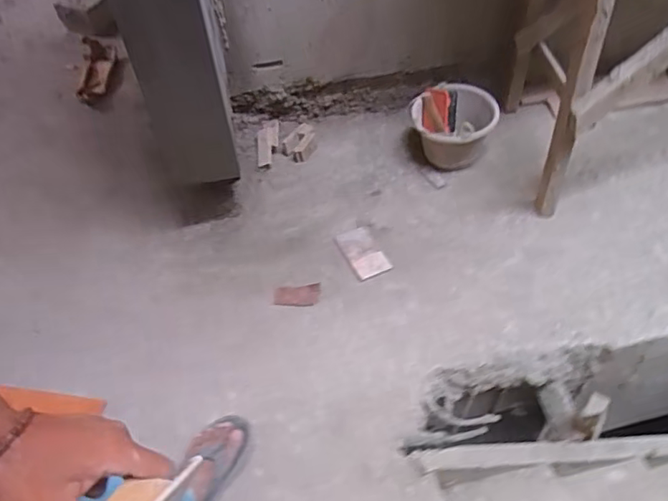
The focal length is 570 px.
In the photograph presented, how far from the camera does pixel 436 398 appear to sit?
1259mm

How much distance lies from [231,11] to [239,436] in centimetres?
100.9

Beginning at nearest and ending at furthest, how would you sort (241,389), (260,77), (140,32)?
1. (241,389)
2. (260,77)
3. (140,32)

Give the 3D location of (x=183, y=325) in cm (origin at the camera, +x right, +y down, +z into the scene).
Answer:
(-35.0, 17.5, 135.6)

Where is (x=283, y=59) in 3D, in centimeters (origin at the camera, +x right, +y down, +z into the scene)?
(-13.4, -51.3, 154.3)

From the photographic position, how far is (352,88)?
1.68 meters

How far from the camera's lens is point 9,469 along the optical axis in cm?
39.5

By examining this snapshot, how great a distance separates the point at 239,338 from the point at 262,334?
0.06 metres

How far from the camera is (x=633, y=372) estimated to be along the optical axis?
1368mm

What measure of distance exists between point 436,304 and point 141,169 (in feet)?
3.13

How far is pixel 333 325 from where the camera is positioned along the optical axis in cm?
132.3

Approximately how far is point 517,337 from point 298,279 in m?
0.53

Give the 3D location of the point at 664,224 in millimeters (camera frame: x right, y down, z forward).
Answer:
(857, -67, 1437)

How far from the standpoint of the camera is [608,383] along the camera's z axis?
4.445ft

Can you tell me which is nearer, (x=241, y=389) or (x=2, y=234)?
(x=241, y=389)

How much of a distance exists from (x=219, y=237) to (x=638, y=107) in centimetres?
130.7

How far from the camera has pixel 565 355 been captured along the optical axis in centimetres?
125.5

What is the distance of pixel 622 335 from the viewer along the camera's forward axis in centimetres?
124.9

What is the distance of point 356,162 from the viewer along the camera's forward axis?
163.1cm

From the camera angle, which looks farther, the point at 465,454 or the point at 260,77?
the point at 260,77

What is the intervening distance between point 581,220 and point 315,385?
0.81m

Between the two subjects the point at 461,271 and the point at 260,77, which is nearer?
the point at 461,271

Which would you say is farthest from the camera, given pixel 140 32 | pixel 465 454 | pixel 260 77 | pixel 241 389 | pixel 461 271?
pixel 140 32
